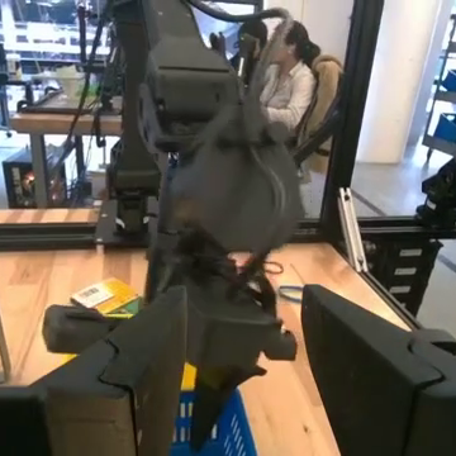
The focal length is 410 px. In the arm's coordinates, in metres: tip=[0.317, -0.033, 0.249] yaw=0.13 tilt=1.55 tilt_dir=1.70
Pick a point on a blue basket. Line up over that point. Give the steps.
Blue basket: pixel (236, 423)
Going straight down, the gripper lands: below the picture
Offset right in the picture ~ 0.016 m
Offset up in the picture ~ 0.160 m
Picture right, in the arm's axes = (cos(yaw), sin(yaw)) = (cos(0.13), sin(0.13)) = (0.992, 0.130)
Picture up, in the arm's axes = (-sin(yaw), cos(yaw)) = (-0.130, 0.992)
Move = offset right * picture right + offset up * picture up = 0.016 * (0.992, 0.130) + 0.160 * (-0.130, 0.992) = (-0.005, 0.161) m
Target = tip + move = (0.317, -0.033) + (-0.005, 0.161) = (0.312, 0.128) m
Distance to move = sqrt((-0.005)**2 + 0.161**2) = 0.161 m
Lined up before moving (within 0.02 m)? 0.161 >= 0.02, so no
